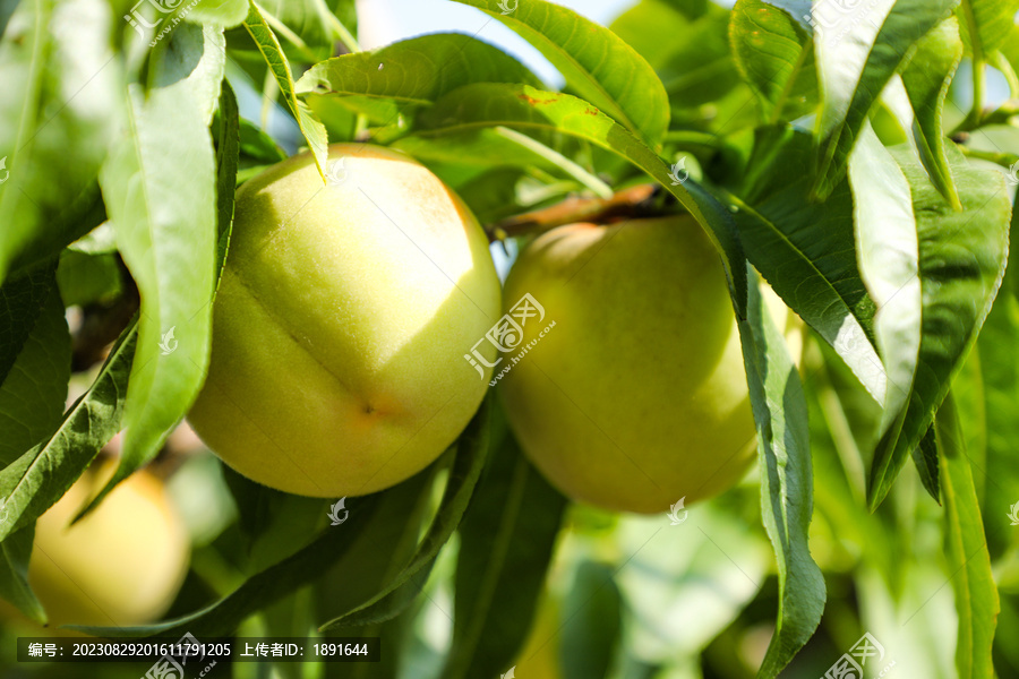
* **the green peach located at (345, 324) grip opening:** 6.4 centimetres
* **sensor-to-green peach located at (345, 324) distance:** 23.4 centimetres
